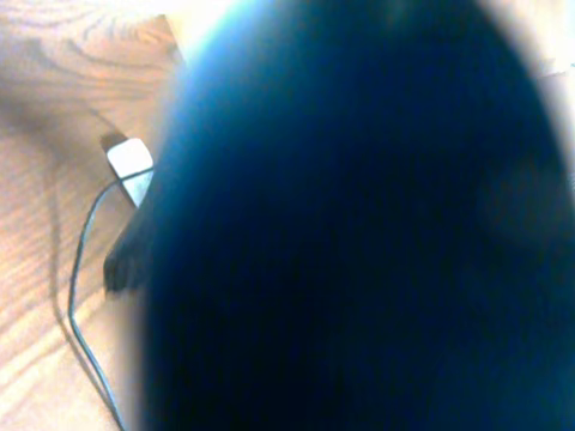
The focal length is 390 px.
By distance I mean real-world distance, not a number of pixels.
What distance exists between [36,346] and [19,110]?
0.238 meters

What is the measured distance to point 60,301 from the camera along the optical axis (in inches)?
15.17

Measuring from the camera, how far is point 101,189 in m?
0.495

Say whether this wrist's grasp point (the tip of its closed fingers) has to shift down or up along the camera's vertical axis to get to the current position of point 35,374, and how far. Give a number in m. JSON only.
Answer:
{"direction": "down", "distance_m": 0.101}

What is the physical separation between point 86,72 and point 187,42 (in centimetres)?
38.0

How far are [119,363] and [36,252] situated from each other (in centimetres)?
14.6

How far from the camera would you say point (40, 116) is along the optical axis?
437 mm

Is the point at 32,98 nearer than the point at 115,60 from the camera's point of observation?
Yes

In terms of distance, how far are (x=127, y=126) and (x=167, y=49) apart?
31.6 cm

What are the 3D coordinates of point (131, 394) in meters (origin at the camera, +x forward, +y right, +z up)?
(0.430, -0.169, -0.195)

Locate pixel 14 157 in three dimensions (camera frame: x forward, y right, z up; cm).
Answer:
(39.0, -26.4, 5.6)

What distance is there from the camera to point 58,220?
0.415 meters

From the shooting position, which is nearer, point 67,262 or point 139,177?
point 67,262

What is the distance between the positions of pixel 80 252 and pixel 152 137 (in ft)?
0.929

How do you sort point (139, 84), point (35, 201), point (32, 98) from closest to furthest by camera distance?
point (35, 201)
point (32, 98)
point (139, 84)

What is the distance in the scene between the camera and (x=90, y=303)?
0.420m

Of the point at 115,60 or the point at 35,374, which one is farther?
the point at 115,60

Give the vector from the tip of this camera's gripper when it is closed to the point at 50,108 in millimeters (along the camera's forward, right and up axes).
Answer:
(362, -274, 156)

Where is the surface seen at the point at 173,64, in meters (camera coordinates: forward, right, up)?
(0.838, -0.241, 0.322)

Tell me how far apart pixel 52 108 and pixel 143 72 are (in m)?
0.273

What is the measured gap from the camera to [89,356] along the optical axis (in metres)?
0.395

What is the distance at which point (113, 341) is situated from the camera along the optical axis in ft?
1.415

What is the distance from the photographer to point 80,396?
372 mm

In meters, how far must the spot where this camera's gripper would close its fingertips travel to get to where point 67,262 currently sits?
0.389

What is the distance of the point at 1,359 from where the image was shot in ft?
1.041

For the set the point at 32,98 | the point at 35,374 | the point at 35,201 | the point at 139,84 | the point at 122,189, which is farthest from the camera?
the point at 139,84
